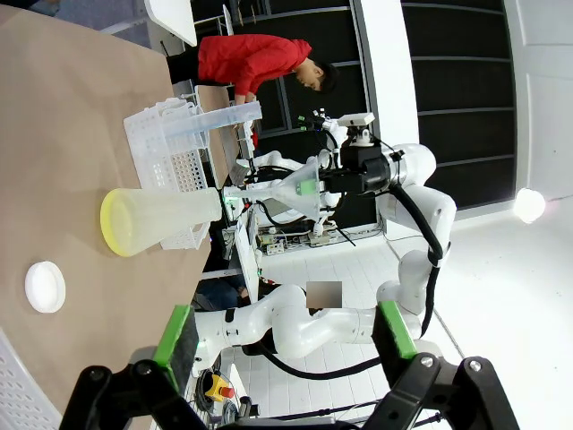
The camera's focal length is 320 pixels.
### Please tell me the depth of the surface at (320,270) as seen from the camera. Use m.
4.59

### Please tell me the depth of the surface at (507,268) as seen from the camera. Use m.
3.46

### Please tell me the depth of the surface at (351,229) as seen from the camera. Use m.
5.28

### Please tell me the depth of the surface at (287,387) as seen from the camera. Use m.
2.80

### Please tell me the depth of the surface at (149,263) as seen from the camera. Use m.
0.54

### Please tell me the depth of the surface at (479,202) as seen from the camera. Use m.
4.74

